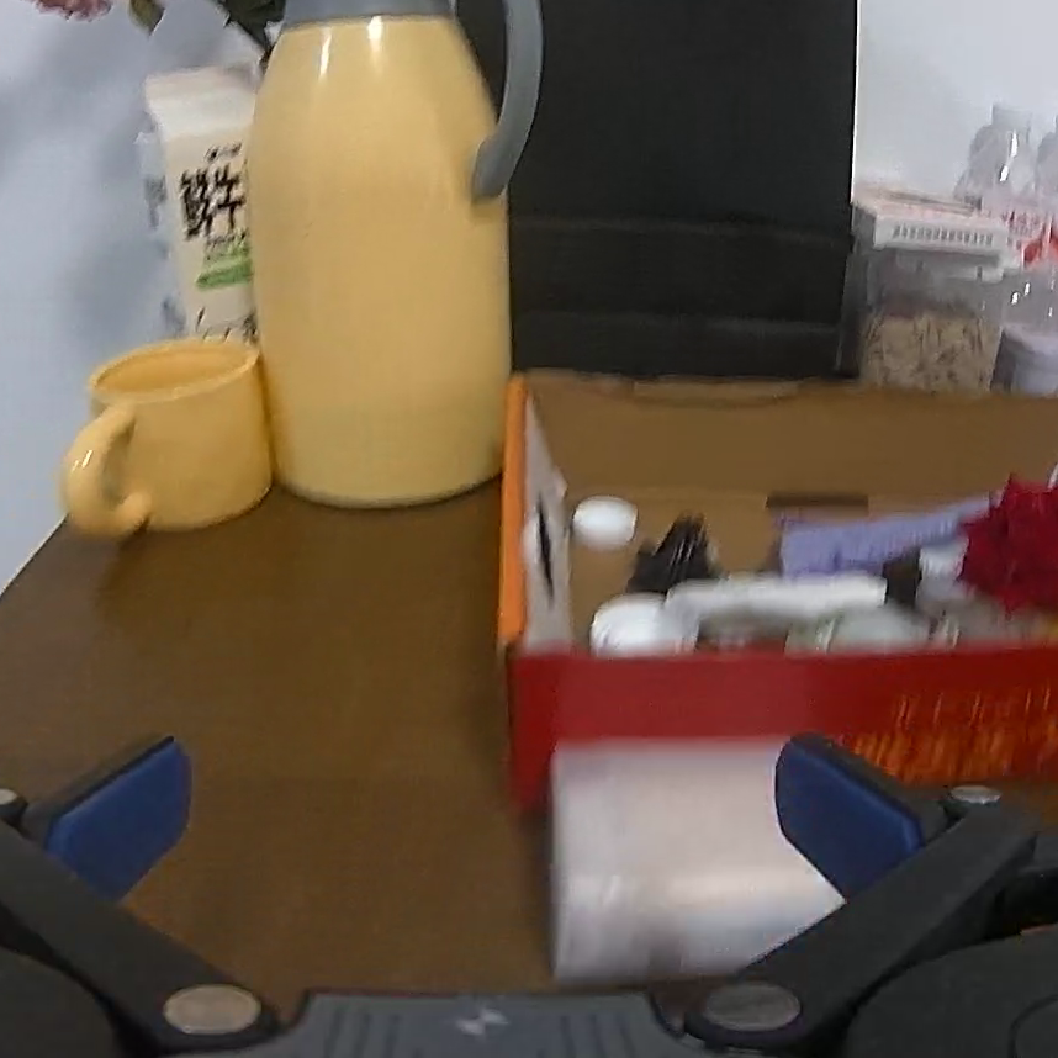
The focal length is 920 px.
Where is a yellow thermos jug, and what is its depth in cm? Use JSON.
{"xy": [382, 154], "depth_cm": 40.8}
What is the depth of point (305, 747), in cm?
32.0
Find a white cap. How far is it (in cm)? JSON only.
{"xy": [602, 522], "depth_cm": 43.8}
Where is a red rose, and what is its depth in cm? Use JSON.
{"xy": [1033, 550], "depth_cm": 28.0}
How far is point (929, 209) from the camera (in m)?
0.52
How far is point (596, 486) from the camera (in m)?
0.47
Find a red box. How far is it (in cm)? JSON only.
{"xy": [733, 450], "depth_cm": 46.0}
